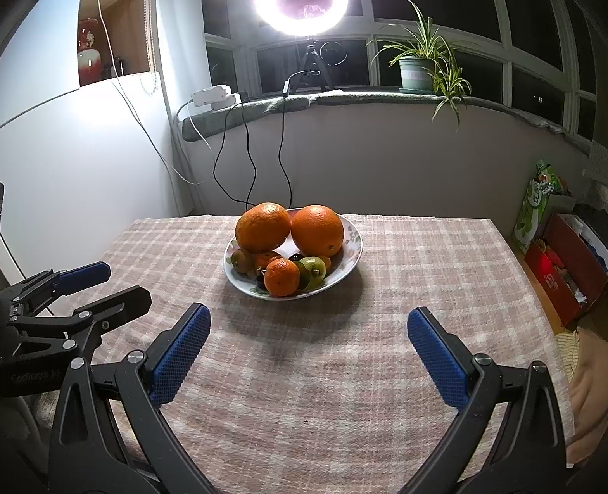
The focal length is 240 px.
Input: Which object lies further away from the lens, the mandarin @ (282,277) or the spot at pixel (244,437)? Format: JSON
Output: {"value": "mandarin @ (282,277)"}
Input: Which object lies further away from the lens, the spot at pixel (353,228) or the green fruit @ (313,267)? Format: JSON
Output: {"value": "spot at pixel (353,228)"}
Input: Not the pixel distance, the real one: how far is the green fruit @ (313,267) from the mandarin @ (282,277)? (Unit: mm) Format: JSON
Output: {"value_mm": 36}
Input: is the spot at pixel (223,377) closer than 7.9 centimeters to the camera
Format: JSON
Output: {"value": false}
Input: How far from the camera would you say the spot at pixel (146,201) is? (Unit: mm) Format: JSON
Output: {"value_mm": 572}
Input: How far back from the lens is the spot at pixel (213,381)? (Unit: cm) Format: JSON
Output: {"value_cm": 19.4}
